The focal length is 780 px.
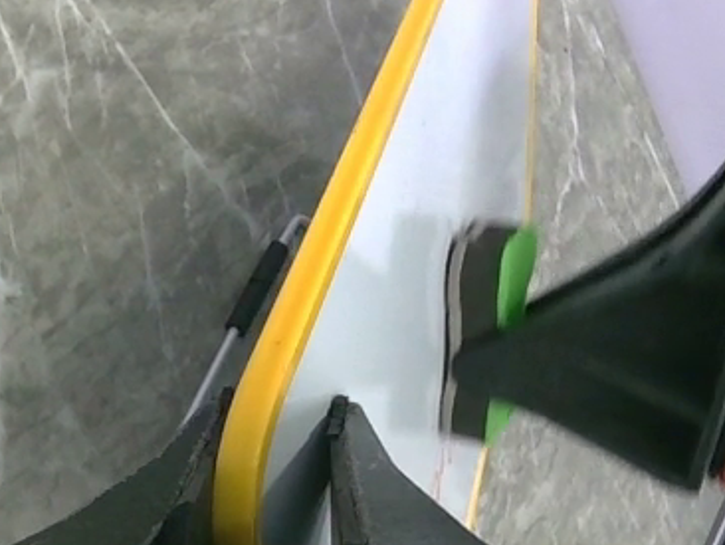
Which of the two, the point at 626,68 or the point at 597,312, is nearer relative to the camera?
the point at 597,312

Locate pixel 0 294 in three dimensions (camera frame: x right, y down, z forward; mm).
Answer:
(-136, 8, 283)

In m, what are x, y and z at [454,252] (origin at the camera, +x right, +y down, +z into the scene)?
(0.028, -0.006, 0.238)

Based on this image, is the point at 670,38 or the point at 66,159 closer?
the point at 66,159

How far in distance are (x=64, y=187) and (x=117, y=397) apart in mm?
88

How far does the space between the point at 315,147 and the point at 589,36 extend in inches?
14.59

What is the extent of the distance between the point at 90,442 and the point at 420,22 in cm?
20.4

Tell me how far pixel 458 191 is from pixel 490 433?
8.4cm

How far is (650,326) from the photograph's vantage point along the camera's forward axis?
8.50 inches

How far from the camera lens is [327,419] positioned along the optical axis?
0.459 ft

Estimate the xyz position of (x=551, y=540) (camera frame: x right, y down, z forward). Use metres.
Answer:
(0.122, 0.172, 0.495)

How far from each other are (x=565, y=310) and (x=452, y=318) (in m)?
0.035

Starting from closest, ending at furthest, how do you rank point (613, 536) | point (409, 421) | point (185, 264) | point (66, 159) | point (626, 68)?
point (409, 421) < point (66, 159) < point (185, 264) < point (613, 536) < point (626, 68)

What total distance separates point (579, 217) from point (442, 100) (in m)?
0.430

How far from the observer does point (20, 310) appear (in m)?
0.287

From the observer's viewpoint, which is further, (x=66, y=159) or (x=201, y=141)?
(x=201, y=141)

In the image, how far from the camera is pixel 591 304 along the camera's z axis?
0.734 feet

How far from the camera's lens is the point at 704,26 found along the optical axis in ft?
2.469

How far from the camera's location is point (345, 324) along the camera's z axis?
0.146 m

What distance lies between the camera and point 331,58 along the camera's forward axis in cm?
44.5

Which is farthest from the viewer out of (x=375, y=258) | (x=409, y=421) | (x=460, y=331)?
(x=460, y=331)

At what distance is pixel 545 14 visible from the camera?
2.102 ft

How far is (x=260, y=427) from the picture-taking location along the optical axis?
4.38 inches
